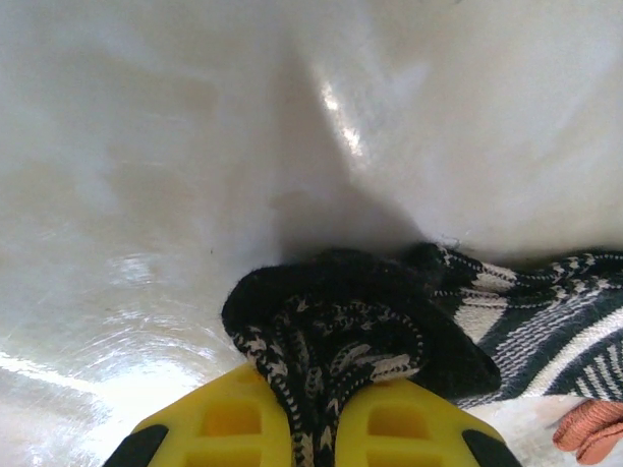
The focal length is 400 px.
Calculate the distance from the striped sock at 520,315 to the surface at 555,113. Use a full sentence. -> The distance of the striped sock at 520,315 from the surface at 555,113 is about 5.2 centimetres.
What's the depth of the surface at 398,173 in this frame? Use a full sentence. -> The photo places the surface at 398,173 at a depth of 7.3 centimetres.
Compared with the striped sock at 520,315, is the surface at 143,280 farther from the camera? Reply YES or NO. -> NO
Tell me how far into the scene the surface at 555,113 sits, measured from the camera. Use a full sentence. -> The surface at 555,113 appears at a camera distance of 7.2 centimetres.
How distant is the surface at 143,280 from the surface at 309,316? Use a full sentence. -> The surface at 309,316 and the surface at 143,280 sit about 3.4 centimetres from each other.
